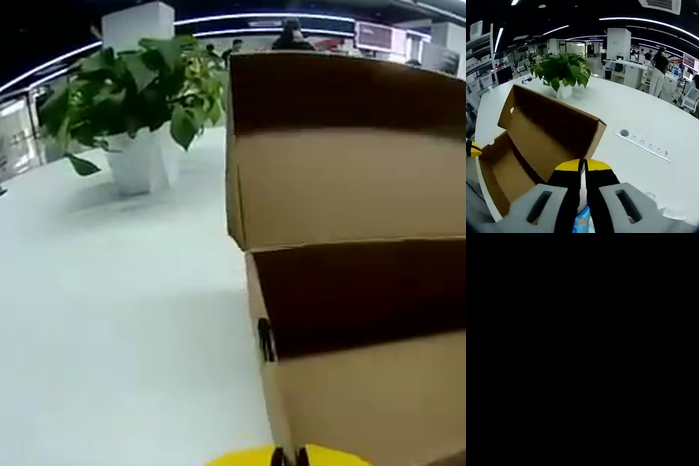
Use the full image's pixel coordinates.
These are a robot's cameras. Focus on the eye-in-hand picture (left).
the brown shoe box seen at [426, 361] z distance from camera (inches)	7.7
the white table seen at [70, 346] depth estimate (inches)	10.8
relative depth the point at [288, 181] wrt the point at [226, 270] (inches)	-4.2
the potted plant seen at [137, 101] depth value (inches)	17.6
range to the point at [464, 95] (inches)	9.0
